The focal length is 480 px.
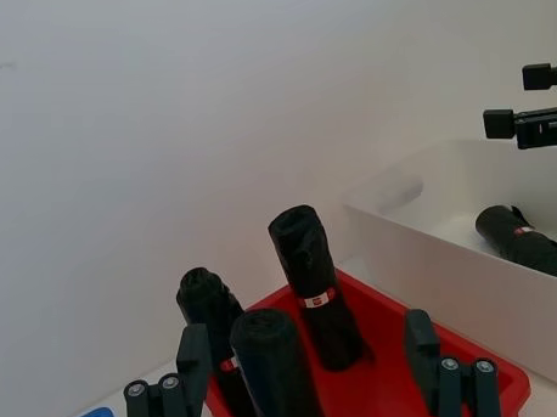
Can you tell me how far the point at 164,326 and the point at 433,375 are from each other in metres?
0.432

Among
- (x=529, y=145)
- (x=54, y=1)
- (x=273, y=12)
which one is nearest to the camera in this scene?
(x=529, y=145)

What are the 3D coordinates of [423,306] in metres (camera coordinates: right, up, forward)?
(0.147, -0.099, 0.490)

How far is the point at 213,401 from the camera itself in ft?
1.254

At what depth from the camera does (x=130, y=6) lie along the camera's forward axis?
0.450 m

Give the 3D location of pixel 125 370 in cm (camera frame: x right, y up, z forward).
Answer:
(-16.7, -17.6, 53.8)

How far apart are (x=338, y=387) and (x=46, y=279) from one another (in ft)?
0.977

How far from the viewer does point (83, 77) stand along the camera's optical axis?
44.7 centimetres

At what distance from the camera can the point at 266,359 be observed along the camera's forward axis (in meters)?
0.281

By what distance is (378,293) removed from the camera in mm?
444

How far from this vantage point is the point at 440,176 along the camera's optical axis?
615 millimetres

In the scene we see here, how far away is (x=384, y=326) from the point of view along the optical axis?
0.436 meters

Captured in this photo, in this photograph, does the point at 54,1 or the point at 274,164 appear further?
the point at 274,164

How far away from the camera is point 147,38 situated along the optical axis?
0.464 meters

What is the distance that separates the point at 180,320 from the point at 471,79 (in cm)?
51.4

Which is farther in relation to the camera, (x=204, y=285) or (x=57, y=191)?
(x=57, y=191)

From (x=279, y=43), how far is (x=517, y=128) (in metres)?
0.312

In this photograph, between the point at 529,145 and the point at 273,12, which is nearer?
the point at 529,145

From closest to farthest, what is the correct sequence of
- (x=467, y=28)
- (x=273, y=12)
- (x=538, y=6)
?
(x=273, y=12) → (x=467, y=28) → (x=538, y=6)

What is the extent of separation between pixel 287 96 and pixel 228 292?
10.41 inches

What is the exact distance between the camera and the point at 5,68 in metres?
0.416

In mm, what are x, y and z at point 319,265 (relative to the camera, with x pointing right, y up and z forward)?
(34, -48, 408)

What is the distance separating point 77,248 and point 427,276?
342 mm
